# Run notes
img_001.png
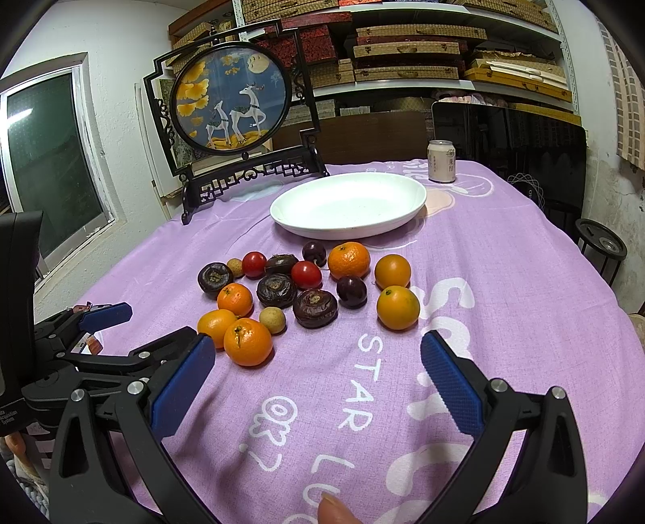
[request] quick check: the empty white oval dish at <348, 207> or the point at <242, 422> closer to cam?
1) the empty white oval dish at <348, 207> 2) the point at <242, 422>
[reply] 2) the point at <242, 422>
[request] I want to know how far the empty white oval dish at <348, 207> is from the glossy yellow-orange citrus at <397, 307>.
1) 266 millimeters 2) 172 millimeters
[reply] 1) 266 millimeters
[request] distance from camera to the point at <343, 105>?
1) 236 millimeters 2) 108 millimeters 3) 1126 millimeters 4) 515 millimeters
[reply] 3) 1126 millimeters
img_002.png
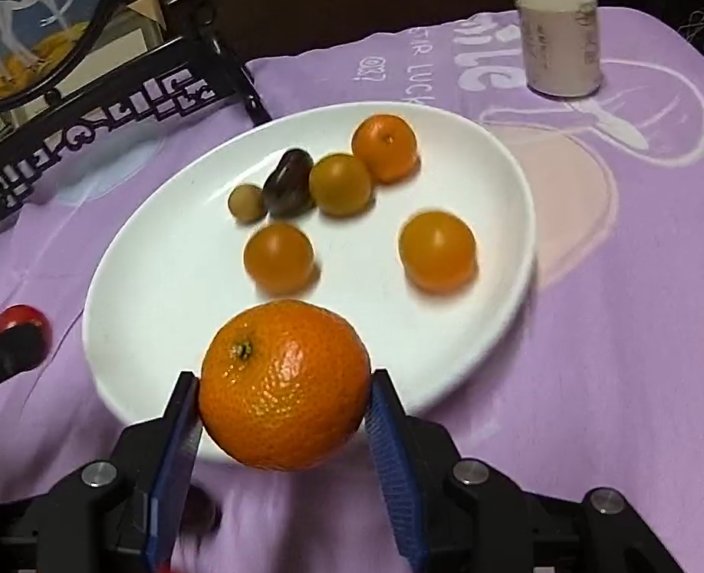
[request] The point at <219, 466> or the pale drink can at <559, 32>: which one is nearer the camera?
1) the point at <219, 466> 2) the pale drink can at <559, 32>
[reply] 1) the point at <219, 466>
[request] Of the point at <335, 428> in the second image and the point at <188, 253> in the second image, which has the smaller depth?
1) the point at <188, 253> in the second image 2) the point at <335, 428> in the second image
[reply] 2) the point at <335, 428> in the second image
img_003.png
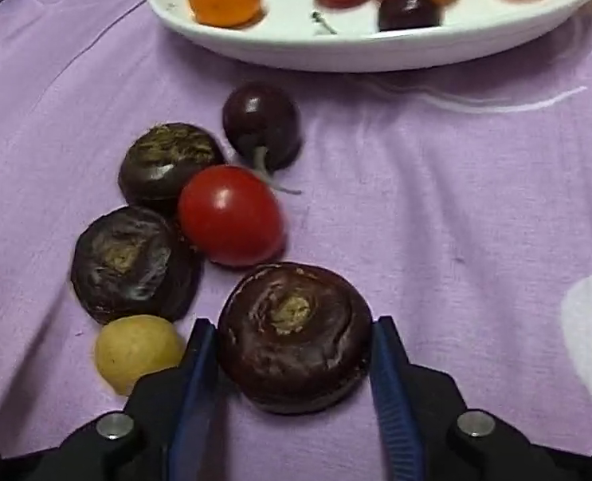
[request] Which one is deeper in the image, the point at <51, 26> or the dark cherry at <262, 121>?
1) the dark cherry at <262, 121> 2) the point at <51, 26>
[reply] 2) the point at <51, 26>
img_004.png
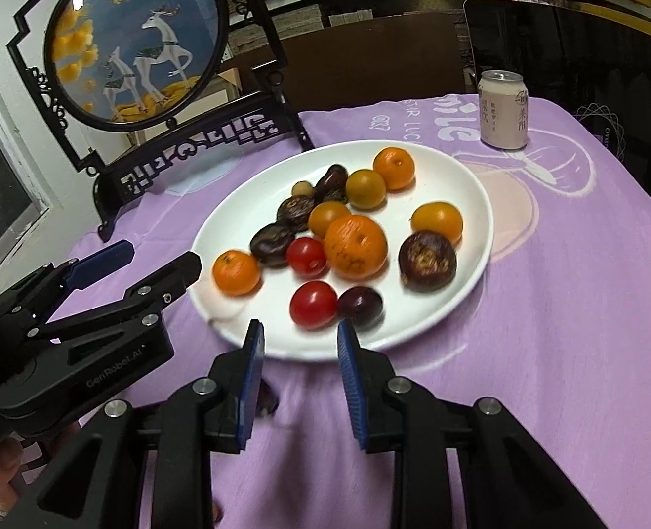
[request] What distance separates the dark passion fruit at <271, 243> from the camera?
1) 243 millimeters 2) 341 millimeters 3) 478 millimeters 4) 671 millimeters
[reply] 1) 243 millimeters
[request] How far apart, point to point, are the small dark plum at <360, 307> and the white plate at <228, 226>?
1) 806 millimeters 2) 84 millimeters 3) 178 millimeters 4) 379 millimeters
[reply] 3) 178 millimeters
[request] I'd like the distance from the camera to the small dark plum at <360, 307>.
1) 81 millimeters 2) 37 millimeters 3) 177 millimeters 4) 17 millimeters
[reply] 3) 177 millimeters
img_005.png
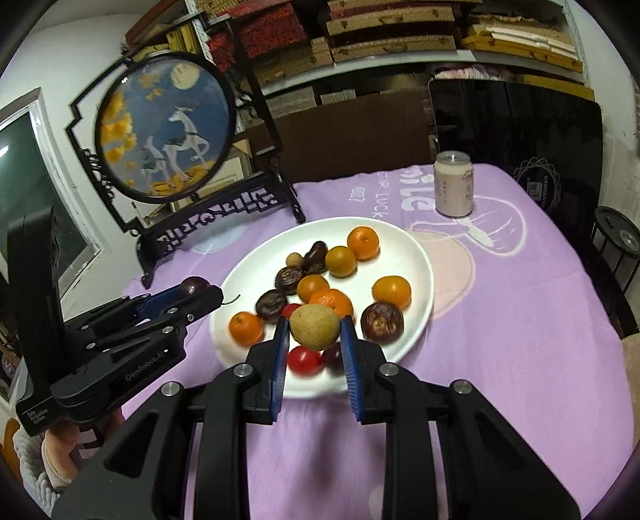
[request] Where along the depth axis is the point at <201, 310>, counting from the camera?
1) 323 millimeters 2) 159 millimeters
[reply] 2) 159 millimeters
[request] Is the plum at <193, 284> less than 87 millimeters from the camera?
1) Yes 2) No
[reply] 2) No
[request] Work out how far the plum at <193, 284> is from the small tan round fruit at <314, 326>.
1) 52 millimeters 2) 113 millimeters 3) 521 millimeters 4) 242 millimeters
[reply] 2) 113 millimeters
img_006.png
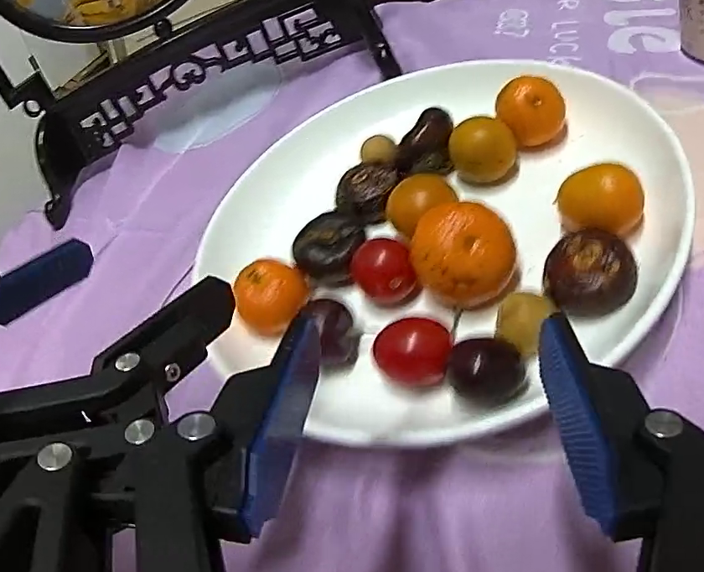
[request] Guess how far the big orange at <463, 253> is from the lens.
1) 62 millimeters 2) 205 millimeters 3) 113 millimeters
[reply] 2) 205 millimeters
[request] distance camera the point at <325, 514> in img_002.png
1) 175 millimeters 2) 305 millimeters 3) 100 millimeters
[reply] 1) 175 millimeters
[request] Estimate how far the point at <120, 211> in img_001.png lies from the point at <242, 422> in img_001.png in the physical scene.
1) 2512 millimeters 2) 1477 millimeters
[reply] 2) 1477 millimeters
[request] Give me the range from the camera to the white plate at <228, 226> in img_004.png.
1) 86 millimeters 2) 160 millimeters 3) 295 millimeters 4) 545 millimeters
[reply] 3) 295 millimeters
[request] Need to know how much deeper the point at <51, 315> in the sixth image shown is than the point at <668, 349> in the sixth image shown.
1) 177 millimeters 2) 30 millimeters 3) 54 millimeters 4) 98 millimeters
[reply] 1) 177 millimeters
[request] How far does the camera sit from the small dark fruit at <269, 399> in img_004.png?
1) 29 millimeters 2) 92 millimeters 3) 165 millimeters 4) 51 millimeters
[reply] 3) 165 millimeters
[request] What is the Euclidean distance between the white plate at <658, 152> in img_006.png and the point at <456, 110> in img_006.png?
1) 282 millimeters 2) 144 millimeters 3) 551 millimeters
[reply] 2) 144 millimeters
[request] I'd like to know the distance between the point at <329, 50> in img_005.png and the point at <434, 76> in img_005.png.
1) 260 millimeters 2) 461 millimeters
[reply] 2) 461 millimeters
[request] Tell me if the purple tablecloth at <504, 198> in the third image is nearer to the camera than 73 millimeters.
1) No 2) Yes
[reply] 1) No
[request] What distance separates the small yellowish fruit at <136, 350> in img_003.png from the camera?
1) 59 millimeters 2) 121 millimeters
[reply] 2) 121 millimeters
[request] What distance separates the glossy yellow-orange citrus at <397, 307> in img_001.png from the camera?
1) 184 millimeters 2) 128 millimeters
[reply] 1) 184 millimeters
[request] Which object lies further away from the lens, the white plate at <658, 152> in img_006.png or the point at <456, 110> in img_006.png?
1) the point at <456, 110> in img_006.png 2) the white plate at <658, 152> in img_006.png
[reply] 1) the point at <456, 110> in img_006.png
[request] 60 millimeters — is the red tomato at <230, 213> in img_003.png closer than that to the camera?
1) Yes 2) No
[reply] 2) No
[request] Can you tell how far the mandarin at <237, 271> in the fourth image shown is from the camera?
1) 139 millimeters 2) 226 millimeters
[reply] 2) 226 millimeters
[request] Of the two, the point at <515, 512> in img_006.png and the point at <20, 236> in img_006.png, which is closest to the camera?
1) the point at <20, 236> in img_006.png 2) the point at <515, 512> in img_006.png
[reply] 2) the point at <515, 512> in img_006.png
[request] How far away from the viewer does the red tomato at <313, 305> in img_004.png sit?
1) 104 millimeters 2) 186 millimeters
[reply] 2) 186 millimeters
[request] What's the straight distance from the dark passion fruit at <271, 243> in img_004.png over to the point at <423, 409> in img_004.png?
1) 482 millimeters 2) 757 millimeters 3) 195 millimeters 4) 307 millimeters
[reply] 3) 195 millimeters
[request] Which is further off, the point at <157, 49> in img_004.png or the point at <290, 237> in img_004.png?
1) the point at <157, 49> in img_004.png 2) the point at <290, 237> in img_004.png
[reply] 1) the point at <157, 49> in img_004.png
